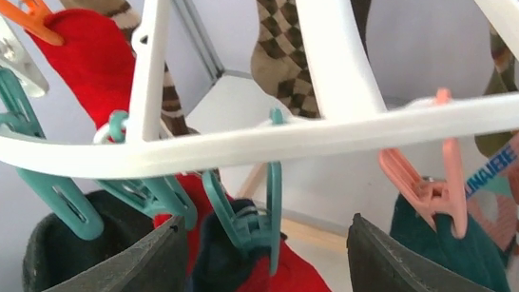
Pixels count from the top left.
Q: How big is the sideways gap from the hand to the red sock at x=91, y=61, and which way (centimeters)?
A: 13.7 to the left
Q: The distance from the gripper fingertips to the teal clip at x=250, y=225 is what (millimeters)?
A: 31
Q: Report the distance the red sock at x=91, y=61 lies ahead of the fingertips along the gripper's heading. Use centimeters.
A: 18.7
